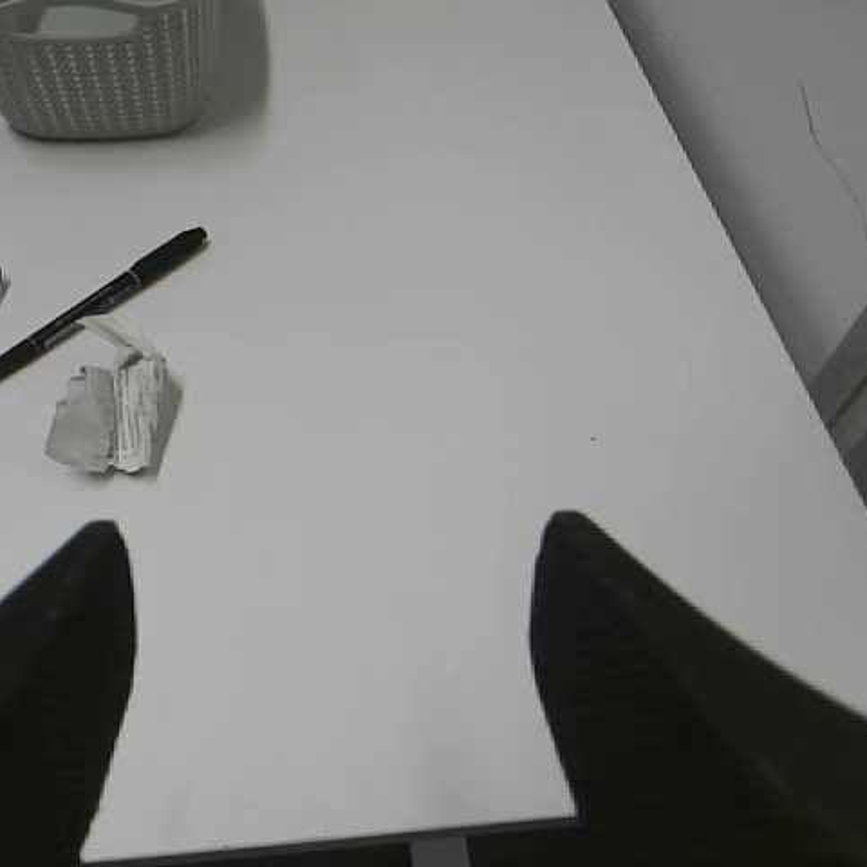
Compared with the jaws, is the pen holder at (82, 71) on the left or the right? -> left
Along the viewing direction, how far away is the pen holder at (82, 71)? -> 48.1 cm
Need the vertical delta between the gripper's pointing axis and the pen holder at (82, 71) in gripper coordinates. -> up by 3.6 cm
